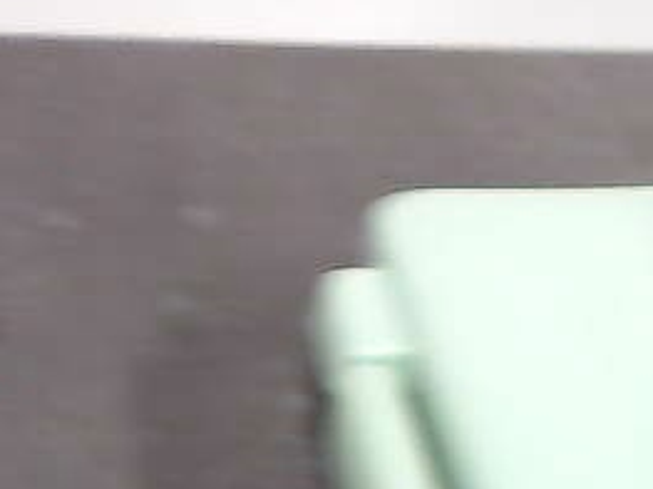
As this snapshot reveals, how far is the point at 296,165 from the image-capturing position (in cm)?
61.2

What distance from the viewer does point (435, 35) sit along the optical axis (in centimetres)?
75.4

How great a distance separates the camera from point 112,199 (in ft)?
1.873

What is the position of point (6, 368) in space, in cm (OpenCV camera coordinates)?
(-12.4, 4.9, 46.3)

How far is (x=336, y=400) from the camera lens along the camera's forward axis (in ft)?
1.212

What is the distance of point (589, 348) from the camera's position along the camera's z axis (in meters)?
0.357

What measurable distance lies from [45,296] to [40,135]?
0.139 metres

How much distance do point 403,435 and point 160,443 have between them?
0.127 meters

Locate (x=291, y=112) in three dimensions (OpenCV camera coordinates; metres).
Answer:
(-0.019, -0.074, 0.659)

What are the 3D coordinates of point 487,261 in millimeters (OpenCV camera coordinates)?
(56, 6, 395)

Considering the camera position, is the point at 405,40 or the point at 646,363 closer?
the point at 646,363

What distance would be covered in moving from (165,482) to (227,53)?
1.179 ft

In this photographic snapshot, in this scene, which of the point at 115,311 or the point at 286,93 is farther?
the point at 286,93

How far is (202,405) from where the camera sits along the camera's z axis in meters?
0.453

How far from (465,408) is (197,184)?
0.942ft

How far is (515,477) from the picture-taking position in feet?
1.006

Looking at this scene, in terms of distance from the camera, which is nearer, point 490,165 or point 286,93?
point 490,165

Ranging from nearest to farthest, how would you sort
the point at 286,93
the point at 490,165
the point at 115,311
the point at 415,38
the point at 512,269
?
the point at 512,269 → the point at 115,311 → the point at 490,165 → the point at 286,93 → the point at 415,38

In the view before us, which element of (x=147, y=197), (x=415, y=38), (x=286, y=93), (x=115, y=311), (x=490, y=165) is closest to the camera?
(x=115, y=311)

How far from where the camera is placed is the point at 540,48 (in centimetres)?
76.4

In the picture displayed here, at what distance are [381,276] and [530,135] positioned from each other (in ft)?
0.957

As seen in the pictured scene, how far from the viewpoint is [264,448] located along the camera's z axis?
434 millimetres

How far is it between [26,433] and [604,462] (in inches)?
8.83
